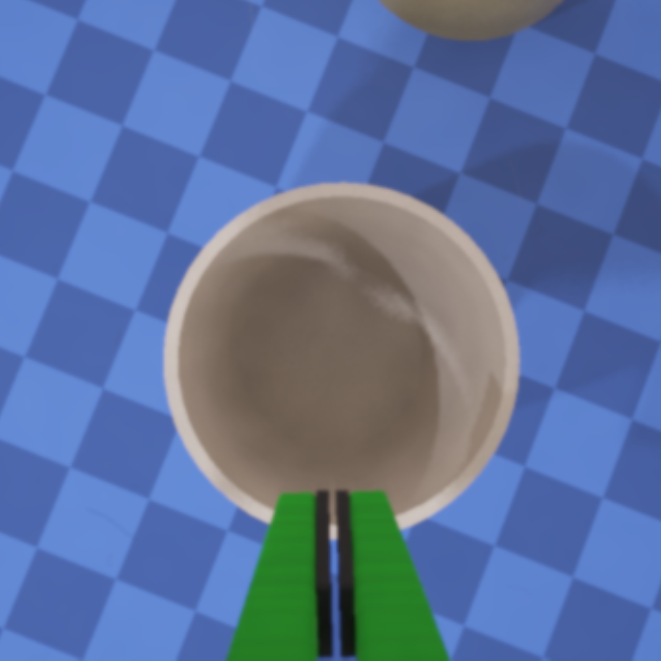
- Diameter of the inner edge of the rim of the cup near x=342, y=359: 70 millimeters
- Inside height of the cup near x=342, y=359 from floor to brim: 73 millimeters
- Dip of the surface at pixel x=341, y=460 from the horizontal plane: 81 degrees
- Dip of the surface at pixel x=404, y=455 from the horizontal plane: 84 degrees
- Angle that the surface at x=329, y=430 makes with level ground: 0 degrees
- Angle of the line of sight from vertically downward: 2 degrees
